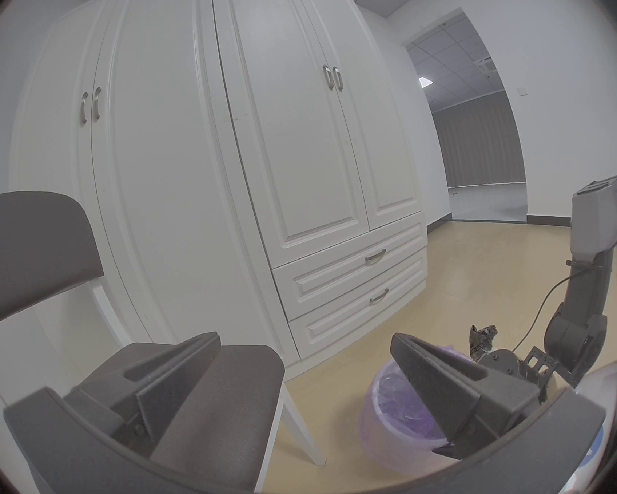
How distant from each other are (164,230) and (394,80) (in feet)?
7.794

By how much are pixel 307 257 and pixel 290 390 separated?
492 millimetres

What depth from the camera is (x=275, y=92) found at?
0.474 m

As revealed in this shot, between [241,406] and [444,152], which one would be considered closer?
[241,406]

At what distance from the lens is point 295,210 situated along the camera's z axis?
554 mm

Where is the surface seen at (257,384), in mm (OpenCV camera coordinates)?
(-56, 152, 176)

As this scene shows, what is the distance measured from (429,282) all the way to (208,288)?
3.785ft

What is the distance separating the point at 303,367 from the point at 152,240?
65.3 centimetres

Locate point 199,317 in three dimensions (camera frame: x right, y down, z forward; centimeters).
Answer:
(-29.9, 19.7, 45.7)

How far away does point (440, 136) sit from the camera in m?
5.234

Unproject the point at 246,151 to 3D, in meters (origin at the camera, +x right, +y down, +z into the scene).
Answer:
(-0.169, -0.262, 0.465)

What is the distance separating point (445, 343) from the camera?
1.910 feet

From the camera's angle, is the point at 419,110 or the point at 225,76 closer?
the point at 225,76

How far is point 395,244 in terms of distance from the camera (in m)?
0.765

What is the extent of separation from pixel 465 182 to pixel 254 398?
24.843 feet

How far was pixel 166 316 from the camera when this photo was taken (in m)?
0.413

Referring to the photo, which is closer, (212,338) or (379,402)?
(212,338)

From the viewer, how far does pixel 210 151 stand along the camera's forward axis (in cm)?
42.2

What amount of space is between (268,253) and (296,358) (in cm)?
39.6

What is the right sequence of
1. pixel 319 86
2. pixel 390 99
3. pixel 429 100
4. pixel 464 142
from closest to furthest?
pixel 319 86 < pixel 390 99 < pixel 429 100 < pixel 464 142

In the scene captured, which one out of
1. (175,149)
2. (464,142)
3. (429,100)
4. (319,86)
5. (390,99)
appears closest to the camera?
(175,149)

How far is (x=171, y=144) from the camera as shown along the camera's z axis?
37.4cm

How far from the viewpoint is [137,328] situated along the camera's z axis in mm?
376
